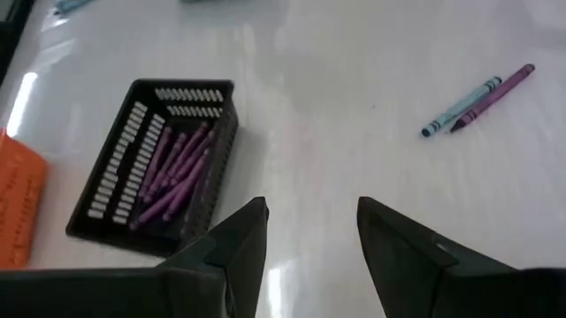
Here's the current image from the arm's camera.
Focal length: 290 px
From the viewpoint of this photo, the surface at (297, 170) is 27 cm away.
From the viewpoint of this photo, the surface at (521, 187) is 22 cm away.
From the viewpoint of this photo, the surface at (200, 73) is 35 cm away.
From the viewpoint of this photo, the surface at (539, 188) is 22 cm away.
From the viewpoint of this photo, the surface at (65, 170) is 34 cm away.
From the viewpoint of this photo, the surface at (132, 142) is 28 cm away.
